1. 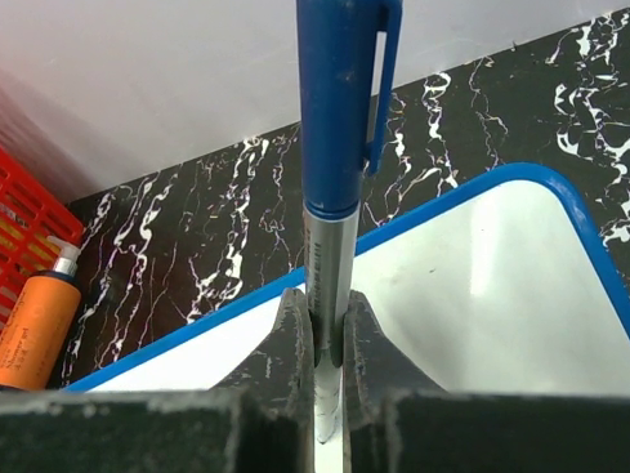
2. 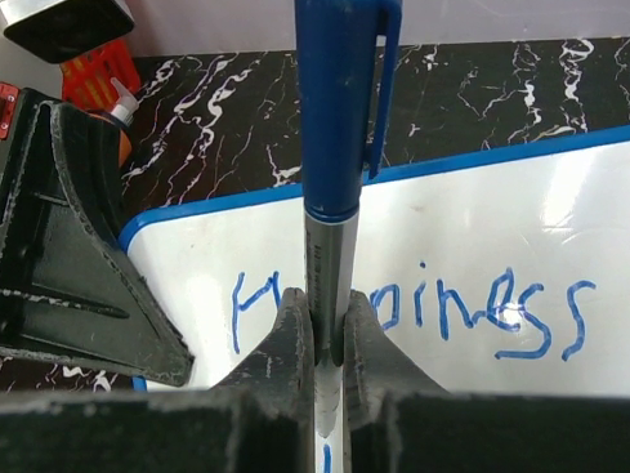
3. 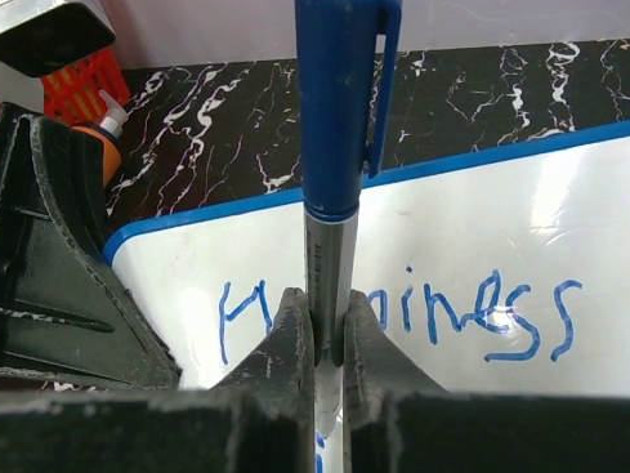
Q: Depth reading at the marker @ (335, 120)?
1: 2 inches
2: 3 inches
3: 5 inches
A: 2
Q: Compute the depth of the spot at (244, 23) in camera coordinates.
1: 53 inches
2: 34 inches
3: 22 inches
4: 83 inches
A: 3
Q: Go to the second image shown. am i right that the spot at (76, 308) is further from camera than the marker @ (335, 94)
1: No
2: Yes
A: 2
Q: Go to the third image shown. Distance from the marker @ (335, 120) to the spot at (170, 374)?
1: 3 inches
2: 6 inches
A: 2
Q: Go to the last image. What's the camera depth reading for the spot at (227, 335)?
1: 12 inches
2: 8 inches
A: 2
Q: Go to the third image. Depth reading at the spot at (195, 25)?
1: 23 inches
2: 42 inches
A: 1
